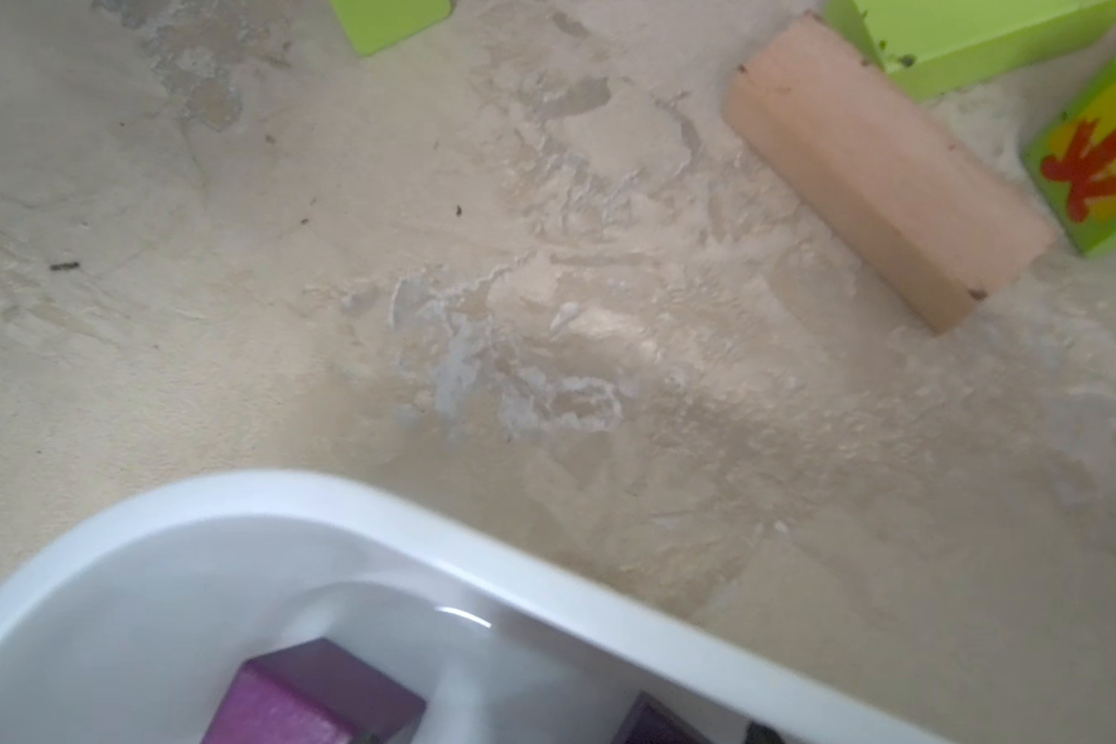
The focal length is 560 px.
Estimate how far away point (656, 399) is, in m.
0.135
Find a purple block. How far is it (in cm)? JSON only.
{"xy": [301, 699], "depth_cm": 10.1}
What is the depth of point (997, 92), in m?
0.141
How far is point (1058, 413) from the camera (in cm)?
12.5
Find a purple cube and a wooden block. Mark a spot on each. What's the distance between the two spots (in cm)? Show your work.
Purple cube: pixel (655, 734), depth ~ 10.7 cm
Wooden block: pixel (943, 226), depth ~ 12.1 cm
Gap across the image ~ 11.6 cm
Depth gap = 12.1 - 10.7 = 1.4 cm
Distance = sqrt(gap across the image**2 + depth gap**2) = sqrt(11.6**2 + 1.4**2) = 11.7 cm
